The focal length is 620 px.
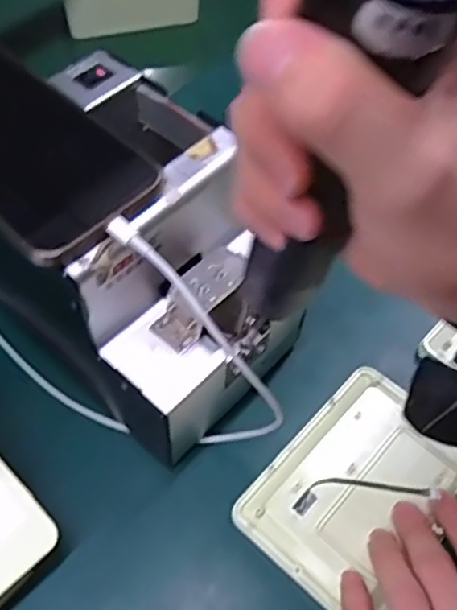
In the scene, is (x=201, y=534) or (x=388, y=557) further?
(x=201, y=534)

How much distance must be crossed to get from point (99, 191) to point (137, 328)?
10.7 cm

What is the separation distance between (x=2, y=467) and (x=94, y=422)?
0.07 meters

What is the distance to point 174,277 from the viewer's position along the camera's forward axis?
0.28m

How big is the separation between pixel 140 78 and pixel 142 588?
291mm

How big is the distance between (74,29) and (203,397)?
1.485 ft

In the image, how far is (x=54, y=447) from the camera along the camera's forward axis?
38.7 centimetres

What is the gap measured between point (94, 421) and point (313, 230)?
0.782ft

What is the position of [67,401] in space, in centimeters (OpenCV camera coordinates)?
(-10.5, 6.3, 40.2)

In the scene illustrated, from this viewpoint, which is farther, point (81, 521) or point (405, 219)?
point (81, 521)

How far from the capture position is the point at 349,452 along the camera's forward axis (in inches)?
14.64

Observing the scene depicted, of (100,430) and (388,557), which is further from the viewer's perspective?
(100,430)

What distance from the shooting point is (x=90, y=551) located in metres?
0.35

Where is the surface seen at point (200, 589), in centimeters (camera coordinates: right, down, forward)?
(-1.6, 15.8, 34.3)

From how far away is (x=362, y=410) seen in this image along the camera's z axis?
0.39 m

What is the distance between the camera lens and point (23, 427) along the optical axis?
0.40m

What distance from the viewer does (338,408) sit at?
39.5 centimetres

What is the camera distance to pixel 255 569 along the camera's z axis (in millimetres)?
350

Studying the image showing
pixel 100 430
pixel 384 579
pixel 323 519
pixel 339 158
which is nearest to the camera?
pixel 339 158

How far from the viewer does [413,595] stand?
30.0 centimetres

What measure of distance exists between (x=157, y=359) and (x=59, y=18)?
0.47 meters

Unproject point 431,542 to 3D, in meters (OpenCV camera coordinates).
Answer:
(0.104, 0.122, 0.320)

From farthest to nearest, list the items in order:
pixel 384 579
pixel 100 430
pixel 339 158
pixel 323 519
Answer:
pixel 100 430 > pixel 323 519 > pixel 384 579 > pixel 339 158
